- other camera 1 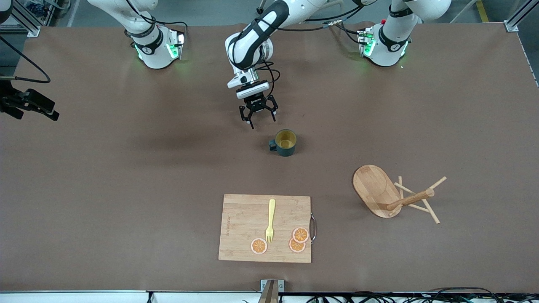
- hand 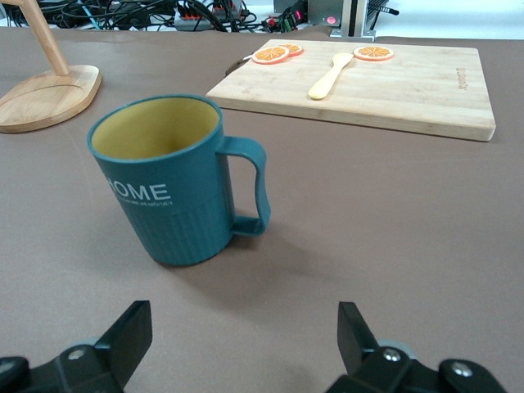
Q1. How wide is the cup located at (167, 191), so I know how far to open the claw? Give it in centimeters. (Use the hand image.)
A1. 9.1

